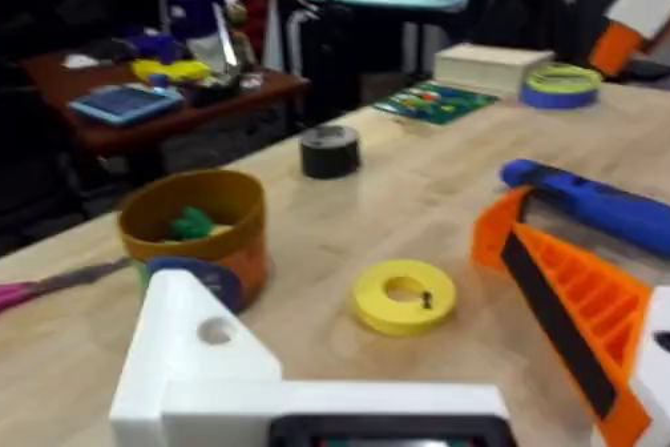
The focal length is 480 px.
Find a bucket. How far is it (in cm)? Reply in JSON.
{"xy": [221, 192], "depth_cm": 52.0}
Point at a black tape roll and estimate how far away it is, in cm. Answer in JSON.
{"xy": [327, 141], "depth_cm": 68.4}
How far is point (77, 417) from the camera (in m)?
0.38
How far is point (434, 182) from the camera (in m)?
0.64
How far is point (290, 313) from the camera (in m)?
0.45
